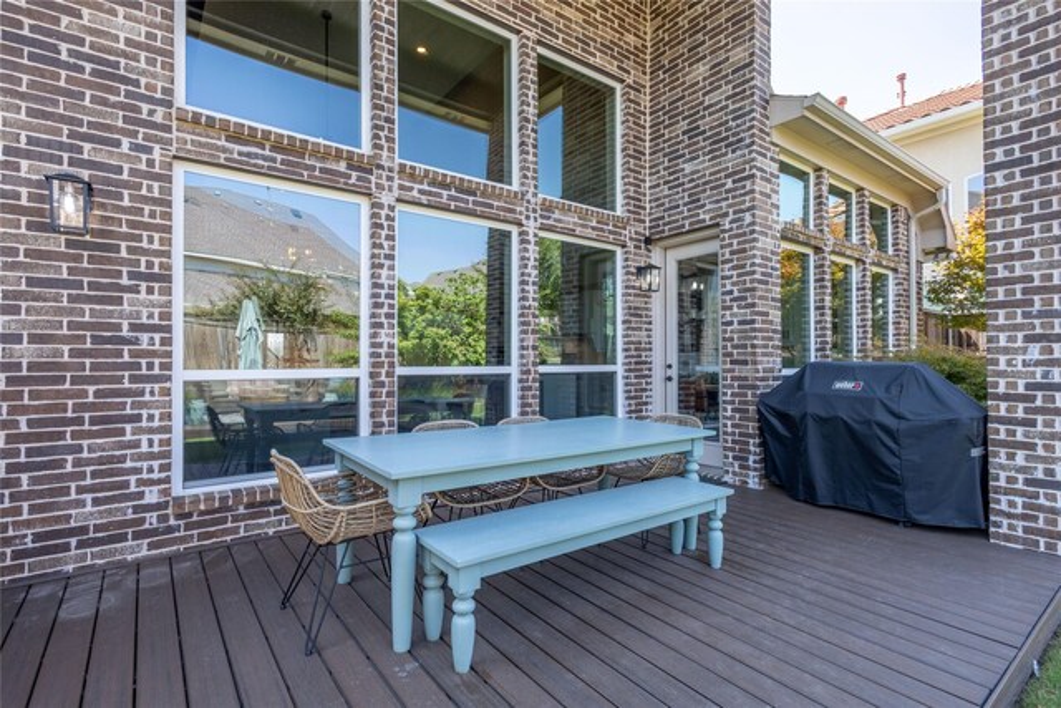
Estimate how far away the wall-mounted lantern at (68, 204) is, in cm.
289.1
